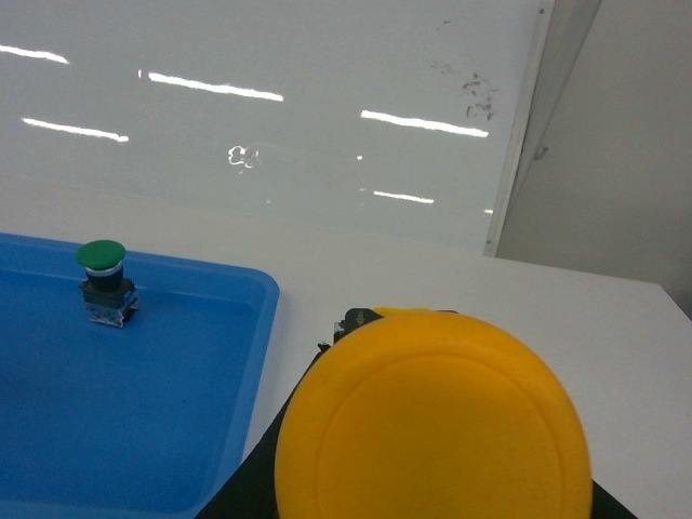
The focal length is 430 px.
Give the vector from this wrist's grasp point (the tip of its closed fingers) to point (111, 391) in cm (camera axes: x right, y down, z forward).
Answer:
(-20.2, 7.1, 25.0)

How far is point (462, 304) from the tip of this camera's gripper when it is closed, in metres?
0.440

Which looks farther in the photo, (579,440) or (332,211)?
(332,211)

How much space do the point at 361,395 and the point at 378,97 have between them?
1.903 ft

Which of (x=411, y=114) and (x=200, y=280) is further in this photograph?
(x=411, y=114)

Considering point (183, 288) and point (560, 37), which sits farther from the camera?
point (560, 37)

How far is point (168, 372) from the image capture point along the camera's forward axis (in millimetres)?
374

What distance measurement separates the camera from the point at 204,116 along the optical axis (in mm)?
577

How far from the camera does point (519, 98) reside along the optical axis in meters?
0.594

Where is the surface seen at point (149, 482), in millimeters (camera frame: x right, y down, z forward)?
(-139, 142, 300)

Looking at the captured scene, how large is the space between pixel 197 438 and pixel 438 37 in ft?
1.797

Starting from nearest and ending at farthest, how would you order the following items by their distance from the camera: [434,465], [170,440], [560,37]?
[434,465] < [170,440] < [560,37]

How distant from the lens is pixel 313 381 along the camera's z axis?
0.214 ft

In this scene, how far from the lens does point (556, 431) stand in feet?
0.207

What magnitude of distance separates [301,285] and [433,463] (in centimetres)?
44.2

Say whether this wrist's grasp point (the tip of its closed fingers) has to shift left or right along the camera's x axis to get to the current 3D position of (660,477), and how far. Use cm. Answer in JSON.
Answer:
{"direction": "right", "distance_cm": 25.9}

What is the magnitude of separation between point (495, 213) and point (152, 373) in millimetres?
481

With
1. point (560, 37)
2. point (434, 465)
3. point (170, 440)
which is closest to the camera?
point (434, 465)

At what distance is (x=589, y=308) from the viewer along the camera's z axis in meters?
0.565

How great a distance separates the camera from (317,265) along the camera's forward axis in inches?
21.09

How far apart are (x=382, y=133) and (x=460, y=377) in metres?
0.571

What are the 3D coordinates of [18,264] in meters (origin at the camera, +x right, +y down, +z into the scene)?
(-0.334, -0.011, 0.438)

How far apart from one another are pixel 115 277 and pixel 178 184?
25.9 centimetres

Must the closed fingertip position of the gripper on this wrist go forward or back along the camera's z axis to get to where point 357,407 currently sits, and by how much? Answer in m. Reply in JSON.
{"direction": "back", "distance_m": 0.039}

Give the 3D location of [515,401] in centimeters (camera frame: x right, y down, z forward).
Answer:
(2.2, 1.7, 6.0)

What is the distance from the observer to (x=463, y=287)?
55.3 cm

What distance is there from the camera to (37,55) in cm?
55.1
